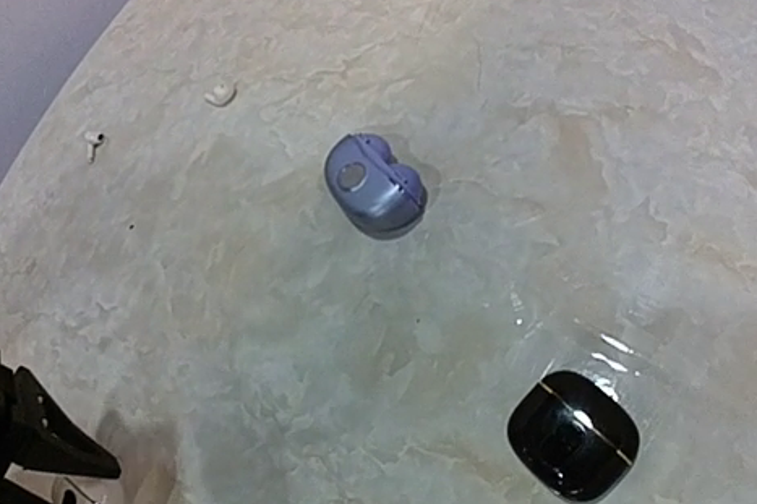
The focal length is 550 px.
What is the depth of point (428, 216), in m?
0.291
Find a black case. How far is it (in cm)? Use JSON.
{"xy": [574, 436], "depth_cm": 20.9}
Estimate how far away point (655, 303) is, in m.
0.233
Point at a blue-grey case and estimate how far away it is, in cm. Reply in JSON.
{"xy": [376, 185], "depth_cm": 27.7}
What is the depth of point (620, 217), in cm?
25.1
